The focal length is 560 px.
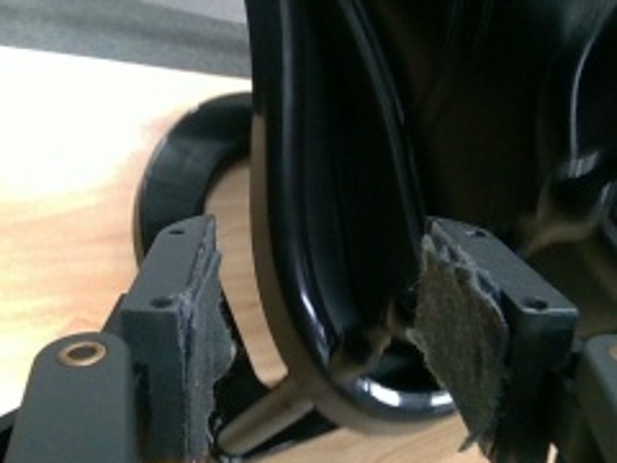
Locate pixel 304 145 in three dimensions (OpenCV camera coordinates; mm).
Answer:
(-2, -29, 191)

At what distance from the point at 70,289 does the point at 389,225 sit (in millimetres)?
166

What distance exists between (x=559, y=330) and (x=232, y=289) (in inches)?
10.04

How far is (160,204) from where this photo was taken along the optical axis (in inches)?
12.31

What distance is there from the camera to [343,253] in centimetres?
19.7

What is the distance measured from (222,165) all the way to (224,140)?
0.02 m

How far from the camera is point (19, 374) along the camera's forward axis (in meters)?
0.23

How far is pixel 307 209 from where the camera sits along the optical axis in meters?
0.19

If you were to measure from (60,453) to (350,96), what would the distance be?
162 millimetres

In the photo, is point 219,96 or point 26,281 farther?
point 219,96

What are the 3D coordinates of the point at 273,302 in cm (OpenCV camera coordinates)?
(-1.2, 2.4, 18.9)

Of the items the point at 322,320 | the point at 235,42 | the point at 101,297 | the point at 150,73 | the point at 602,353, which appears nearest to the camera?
the point at 602,353

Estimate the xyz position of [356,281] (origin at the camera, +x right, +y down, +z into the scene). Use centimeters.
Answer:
(1.6, 1.8, 19.8)

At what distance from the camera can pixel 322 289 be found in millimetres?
190

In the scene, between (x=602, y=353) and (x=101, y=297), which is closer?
(x=602, y=353)

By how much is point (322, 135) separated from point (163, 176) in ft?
0.52

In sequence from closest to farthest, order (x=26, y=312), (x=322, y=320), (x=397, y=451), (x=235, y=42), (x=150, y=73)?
1. (x=322, y=320)
2. (x=26, y=312)
3. (x=397, y=451)
4. (x=150, y=73)
5. (x=235, y=42)

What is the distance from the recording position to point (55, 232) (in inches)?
11.00

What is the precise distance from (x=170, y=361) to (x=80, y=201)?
248 mm

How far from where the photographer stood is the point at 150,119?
36.0 centimetres

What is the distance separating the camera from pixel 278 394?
8.28 inches

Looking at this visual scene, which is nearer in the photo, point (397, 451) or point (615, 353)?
point (615, 353)

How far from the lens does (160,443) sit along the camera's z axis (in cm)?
7.8
